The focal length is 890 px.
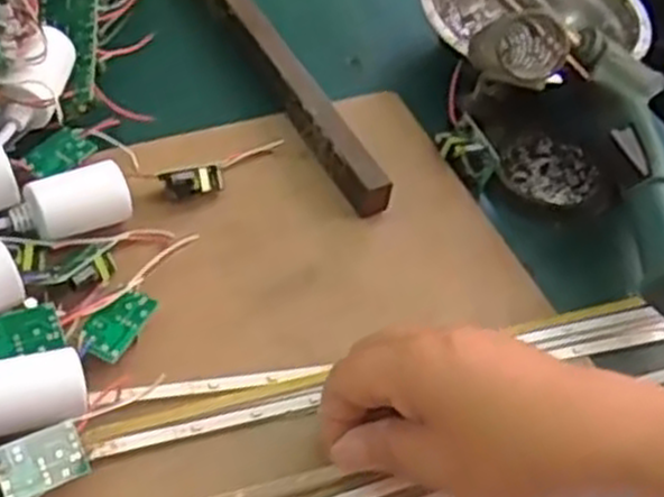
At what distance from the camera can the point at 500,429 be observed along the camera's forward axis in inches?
11.47

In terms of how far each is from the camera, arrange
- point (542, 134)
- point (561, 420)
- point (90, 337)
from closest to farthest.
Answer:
point (561, 420), point (90, 337), point (542, 134)

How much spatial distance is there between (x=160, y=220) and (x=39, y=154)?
2.57 inches

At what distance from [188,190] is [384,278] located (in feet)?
0.341

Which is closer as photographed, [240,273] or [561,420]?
[561,420]

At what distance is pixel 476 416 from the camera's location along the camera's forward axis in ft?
0.971

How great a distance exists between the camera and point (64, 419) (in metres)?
0.323

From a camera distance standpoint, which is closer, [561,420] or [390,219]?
[561,420]

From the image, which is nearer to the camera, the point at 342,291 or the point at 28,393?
the point at 28,393

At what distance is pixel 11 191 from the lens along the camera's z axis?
38.0 centimetres

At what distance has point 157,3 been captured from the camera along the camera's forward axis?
0.523 metres

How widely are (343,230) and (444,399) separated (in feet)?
0.499

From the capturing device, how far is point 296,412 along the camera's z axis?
365 mm

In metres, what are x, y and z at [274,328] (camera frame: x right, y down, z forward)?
(-0.026, 0.036, 0.397)

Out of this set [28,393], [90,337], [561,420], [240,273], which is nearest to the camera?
[561,420]

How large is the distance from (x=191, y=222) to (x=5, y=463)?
0.522ft

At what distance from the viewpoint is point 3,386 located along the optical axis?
31.4 cm

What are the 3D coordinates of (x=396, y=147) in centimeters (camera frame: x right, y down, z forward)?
(3.4, -5.4, 48.1)

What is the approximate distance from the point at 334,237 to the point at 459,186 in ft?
0.252

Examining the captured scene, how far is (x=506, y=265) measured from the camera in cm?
43.8

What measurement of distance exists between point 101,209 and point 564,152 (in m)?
0.250

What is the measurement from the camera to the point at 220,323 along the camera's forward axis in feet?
1.287

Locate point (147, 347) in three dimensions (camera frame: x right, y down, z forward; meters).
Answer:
(-0.078, 0.042, 0.373)
